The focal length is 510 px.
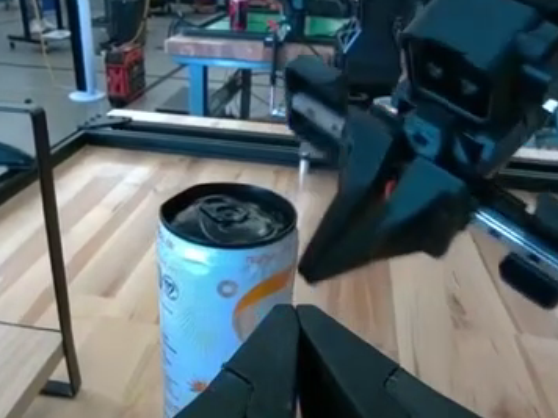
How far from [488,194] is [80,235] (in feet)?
1.249

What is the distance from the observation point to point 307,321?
9.4cm

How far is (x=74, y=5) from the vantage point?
144.06 inches

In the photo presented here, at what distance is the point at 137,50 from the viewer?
363.6cm

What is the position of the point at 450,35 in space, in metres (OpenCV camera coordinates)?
(0.070, -0.071, 0.215)

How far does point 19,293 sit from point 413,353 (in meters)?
0.310

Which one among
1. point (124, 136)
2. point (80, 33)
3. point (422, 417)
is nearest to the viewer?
point (422, 417)

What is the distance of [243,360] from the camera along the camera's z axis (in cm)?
7.6

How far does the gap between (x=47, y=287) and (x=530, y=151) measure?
2.204 ft

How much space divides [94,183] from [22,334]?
33.6cm

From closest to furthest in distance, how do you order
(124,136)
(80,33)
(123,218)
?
1. (123,218)
2. (124,136)
3. (80,33)

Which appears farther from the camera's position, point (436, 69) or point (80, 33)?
point (80, 33)

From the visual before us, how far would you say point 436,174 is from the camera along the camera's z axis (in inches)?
9.24

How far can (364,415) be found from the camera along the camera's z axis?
61 mm

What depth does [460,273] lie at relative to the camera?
47.2cm

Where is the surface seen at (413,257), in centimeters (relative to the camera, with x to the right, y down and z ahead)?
(12.7, 4.7, 48.9)

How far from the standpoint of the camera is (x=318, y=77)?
11.08 inches

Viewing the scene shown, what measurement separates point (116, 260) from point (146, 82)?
3675 mm

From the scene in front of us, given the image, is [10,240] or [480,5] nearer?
[480,5]

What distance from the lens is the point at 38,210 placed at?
0.526 meters

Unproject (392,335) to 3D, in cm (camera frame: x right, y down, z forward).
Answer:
(8.5, 9.6, 38.3)

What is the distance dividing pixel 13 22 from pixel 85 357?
5.697 m

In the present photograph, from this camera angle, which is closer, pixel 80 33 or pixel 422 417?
pixel 422 417
